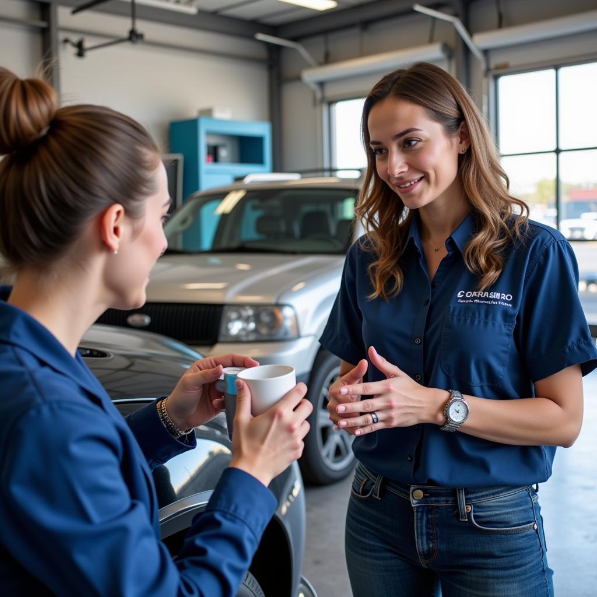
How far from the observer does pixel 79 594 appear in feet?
2.96

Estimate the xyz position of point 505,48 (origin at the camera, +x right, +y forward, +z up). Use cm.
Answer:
(290, 1027, 350)

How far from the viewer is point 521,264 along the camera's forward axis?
5.28ft

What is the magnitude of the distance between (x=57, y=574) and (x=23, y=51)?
10.1m

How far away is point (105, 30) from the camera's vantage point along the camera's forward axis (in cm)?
1062

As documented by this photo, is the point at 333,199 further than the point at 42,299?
Yes

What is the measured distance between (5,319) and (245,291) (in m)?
3.01

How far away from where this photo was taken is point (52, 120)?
3.52 ft

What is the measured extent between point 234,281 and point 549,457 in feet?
8.66

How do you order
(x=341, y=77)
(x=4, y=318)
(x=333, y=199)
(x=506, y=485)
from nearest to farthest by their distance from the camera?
1. (x=4, y=318)
2. (x=506, y=485)
3. (x=333, y=199)
4. (x=341, y=77)

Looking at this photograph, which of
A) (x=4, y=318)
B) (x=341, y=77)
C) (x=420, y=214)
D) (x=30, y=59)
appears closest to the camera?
(x=4, y=318)

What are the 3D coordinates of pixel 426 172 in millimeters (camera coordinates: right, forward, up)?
(303, 1738, 297)

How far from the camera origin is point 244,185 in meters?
5.37

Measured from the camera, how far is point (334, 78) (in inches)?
468

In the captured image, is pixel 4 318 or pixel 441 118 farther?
pixel 441 118

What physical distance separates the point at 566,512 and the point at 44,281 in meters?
3.46

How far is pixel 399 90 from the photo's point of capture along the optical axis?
5.80 ft

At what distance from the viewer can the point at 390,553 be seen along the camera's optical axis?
5.60 feet

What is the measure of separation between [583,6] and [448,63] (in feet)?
6.35

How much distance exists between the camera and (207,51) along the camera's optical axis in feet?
39.2

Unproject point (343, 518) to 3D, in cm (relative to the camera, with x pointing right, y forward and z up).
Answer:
(23, 374, -112)

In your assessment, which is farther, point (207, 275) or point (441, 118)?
point (207, 275)

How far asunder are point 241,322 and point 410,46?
8.56 meters
